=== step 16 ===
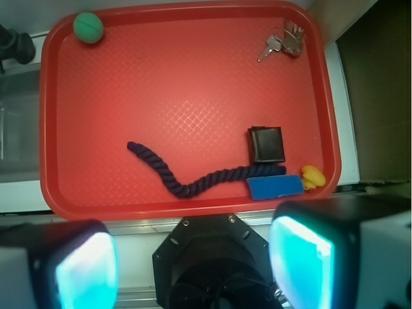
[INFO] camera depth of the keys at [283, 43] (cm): 30.1
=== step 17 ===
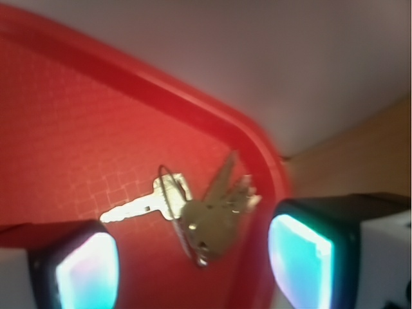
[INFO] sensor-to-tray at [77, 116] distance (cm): 11.9
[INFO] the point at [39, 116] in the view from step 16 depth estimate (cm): 28.0
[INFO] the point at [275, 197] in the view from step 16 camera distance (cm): 27.8
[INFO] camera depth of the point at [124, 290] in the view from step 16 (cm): 27.5
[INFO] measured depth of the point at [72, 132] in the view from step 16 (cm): 29.0
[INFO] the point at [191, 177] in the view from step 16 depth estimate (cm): 28.9
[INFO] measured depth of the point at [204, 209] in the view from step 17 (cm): 11.8
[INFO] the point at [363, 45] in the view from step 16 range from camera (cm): 26.5
